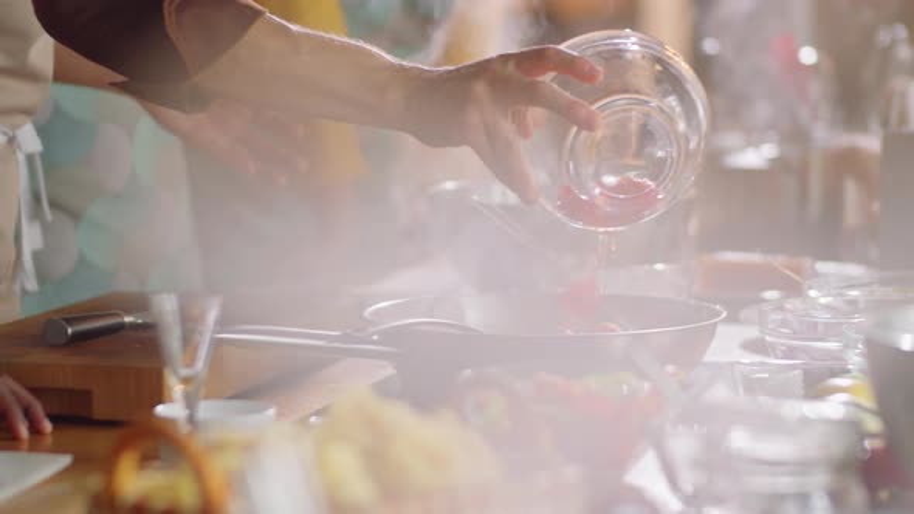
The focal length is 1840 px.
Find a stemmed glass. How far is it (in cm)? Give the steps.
Location: (186, 346)
Edges: (183, 294), (189, 429)
Apparent size = √((189 − 183)² + (429 − 294)²) = 135 px
Real size ≈ 9.3 cm
Distance = focal length × real size ÷ apparent size = 1840 × 9.3 ÷ 135 = 126.8 cm
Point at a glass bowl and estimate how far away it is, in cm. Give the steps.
Location: (623, 135)
Edges: (583, 226), (663, 45)
Apparent size = √((663 − 583)² + (226 − 45)²) = 198 px
Real size ≈ 17.1 cm
Distance = focal length × real size ÷ apparent size = 1840 × 17.1 ÷ 198 = 158.9 cm
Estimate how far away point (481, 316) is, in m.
1.57
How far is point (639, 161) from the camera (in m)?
1.58
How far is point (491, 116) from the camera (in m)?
1.54
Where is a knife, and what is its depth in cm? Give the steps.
Location: (90, 327)
Edges: (42, 333), (149, 319)
Apparent size = √((149 − 42)² + (333 − 319)²) = 108 px
Real size ≈ 9.2 cm
Distance = focal length × real size ÷ apparent size = 1840 × 9.2 ÷ 108 = 156.7 cm
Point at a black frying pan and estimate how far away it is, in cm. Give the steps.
Location: (505, 335)
Edges: (222, 339), (714, 330)
Apparent size = √((714 − 222)² + (339 − 330)²) = 492 px
Real size ≈ 36.7 cm
Distance = focal length × real size ÷ apparent size = 1840 × 36.7 ÷ 492 = 137.3 cm
